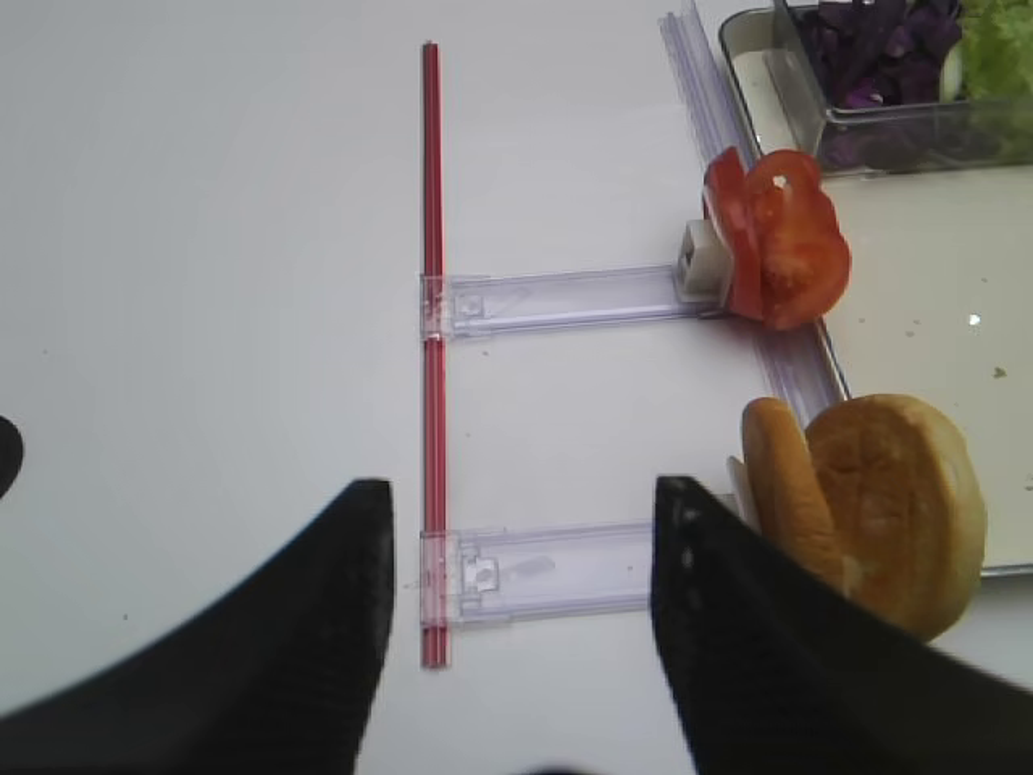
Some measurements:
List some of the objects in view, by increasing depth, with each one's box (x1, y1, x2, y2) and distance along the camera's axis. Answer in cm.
- bread bun: [741, 399, 844, 589], 24.8 cm
- bread bun: [805, 396, 986, 639], 27.8 cm
- red strip: [421, 42, 450, 668], 31.7 cm
- clear plastic container: [421, 522, 652, 626], 33.2 cm
- red tomato: [744, 150, 851, 329], 36.3 cm
- red tomato: [704, 149, 763, 320], 36.8 cm
- black round object: [0, 417, 24, 497], 37.6 cm
- white cutting board: [733, 53, 1033, 567], 39.9 cm
- clear plastic container: [720, 0, 1033, 174], 43.0 cm
- purple cabbage: [799, 0, 962, 110], 45.0 cm

